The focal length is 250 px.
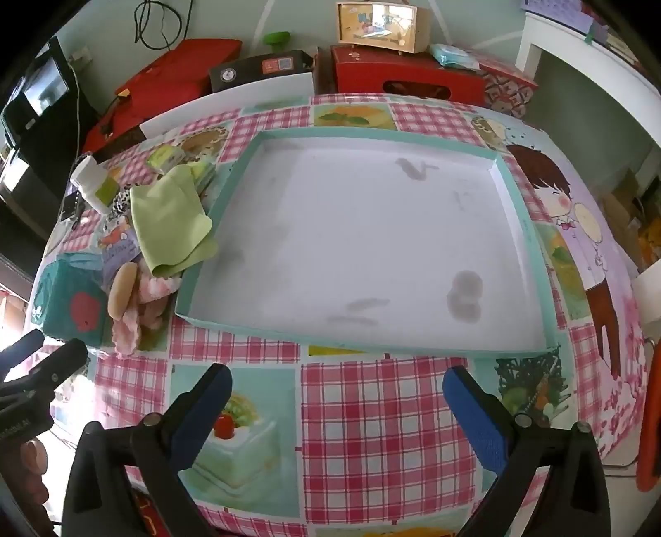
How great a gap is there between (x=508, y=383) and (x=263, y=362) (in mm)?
188

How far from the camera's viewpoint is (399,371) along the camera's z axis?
0.167 metres

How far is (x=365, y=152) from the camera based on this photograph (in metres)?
0.259

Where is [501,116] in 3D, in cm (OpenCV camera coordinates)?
(31.0, -32.6, 31.2)

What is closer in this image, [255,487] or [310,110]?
[255,487]

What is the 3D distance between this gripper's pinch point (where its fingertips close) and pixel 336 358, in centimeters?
4.5

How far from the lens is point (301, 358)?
17.5cm

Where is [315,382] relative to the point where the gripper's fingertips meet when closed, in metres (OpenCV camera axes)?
(-0.015, 0.027, 0.038)

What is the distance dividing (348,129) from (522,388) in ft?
0.996

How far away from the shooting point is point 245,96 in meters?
0.355

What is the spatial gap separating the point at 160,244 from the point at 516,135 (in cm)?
50.5

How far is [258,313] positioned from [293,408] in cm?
7.6

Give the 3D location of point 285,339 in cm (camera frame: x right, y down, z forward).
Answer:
(-3.5, 3.4, 17.3)

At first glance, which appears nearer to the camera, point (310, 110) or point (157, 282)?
point (157, 282)

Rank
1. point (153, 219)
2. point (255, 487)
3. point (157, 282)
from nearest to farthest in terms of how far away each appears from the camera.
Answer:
point (255, 487), point (157, 282), point (153, 219)

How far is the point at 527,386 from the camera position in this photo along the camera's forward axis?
0.490ft

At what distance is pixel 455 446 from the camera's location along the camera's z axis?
0.139m

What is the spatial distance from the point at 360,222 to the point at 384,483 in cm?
20.8

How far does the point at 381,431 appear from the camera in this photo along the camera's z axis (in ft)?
0.489

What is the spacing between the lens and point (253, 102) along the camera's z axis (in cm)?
36.8

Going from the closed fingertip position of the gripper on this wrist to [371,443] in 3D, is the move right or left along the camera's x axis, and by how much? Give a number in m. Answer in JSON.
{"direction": "right", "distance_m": 0.023}

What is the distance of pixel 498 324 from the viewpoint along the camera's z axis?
0.563ft

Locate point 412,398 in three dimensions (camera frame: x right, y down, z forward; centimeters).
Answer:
(5.3, 7.4, 15.8)

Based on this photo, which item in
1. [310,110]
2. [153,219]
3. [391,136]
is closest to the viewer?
[153,219]

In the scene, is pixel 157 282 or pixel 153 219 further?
pixel 153 219

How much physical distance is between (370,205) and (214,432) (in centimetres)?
23.3

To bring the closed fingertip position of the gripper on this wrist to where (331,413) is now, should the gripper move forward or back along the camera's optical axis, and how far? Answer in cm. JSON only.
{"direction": "forward", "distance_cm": 2.8}
